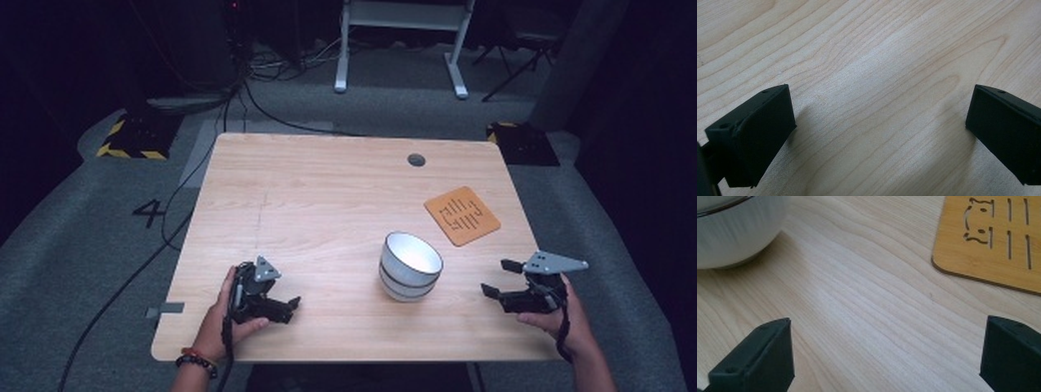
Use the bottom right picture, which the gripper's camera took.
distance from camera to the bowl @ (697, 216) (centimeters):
13.6
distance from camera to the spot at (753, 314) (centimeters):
17.6
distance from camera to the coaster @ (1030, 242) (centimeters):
22.4
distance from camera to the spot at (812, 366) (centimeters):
15.6
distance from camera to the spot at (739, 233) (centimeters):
15.4
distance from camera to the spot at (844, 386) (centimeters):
14.9
